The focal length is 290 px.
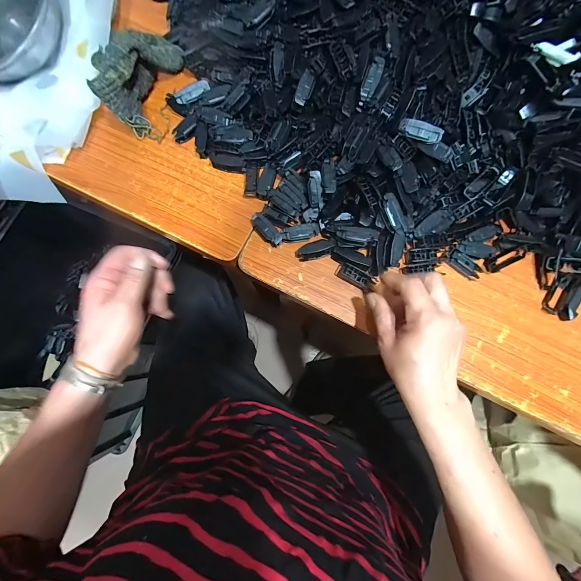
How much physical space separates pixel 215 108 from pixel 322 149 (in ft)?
0.512

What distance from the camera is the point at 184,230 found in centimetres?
38.0

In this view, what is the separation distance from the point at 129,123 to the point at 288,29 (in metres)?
0.234

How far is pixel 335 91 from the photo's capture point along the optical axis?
340mm

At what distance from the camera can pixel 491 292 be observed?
36.3cm

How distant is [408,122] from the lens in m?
0.329

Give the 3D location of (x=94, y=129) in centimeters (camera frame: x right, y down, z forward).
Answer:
(-27.5, -22.6, 40.5)

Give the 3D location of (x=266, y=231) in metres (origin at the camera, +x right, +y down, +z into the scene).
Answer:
(-0.030, -0.074, 0.362)

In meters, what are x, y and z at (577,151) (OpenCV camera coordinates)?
(0.327, -0.158, 0.329)

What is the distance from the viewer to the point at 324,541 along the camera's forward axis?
23.0 cm

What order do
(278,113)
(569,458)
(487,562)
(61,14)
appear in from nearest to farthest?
1. (487,562)
2. (278,113)
3. (61,14)
4. (569,458)

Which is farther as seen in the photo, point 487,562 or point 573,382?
point 573,382

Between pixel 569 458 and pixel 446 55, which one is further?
pixel 569 458

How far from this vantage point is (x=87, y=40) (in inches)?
15.57

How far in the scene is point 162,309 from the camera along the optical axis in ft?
1.058

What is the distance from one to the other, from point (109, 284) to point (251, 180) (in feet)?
0.694

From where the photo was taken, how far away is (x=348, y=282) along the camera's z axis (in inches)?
14.33

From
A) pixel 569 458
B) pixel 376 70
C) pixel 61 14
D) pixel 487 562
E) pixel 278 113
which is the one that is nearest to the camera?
pixel 487 562

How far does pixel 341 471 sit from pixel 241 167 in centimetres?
42.9

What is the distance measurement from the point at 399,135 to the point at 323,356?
0.676 m

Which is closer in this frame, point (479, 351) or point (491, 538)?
point (491, 538)

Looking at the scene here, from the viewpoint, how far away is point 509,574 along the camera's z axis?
23.0 cm

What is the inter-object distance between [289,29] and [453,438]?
0.483 m
